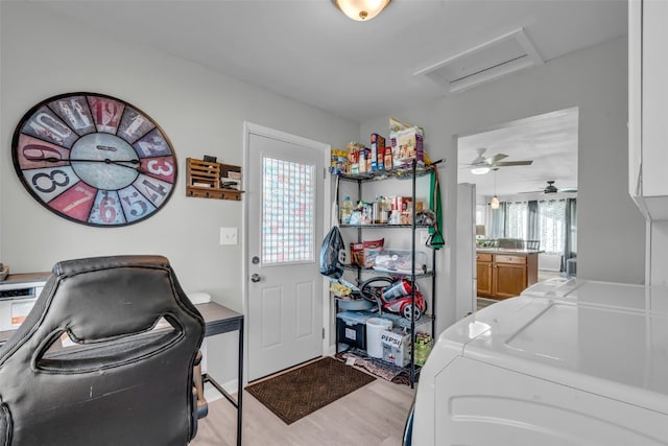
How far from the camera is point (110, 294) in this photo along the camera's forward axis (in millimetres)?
882

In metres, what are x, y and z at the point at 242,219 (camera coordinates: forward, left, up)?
(2.49, 0.71, 0.02)

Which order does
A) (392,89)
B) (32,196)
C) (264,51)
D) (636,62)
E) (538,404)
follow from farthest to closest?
(392,89), (264,51), (32,196), (538,404), (636,62)

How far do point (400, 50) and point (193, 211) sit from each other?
5.73 feet

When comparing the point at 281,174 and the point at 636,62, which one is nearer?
the point at 636,62

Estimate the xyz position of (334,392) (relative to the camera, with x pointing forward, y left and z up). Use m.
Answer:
(2.41, 0.00, -1.28)

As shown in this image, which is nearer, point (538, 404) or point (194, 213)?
point (538, 404)

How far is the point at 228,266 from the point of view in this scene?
241 cm

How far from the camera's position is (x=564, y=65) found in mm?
2105

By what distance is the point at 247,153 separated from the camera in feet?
8.27

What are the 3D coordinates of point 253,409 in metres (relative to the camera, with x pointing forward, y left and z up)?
(2.18, 0.55, -1.28)

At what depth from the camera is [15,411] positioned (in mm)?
836

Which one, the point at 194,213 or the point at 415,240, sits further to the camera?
the point at 415,240

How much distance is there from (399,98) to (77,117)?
7.53 feet

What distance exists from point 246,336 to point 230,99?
185cm

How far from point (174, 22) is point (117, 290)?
5.34 ft

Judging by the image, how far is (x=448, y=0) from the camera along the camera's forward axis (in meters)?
1.58

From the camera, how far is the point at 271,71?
7.66 feet

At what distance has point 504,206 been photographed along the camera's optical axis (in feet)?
33.8

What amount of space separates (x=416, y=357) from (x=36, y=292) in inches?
99.2

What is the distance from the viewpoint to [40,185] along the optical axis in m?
1.66

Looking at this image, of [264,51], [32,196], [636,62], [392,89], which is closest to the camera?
[636,62]

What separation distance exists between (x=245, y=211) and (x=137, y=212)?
754mm
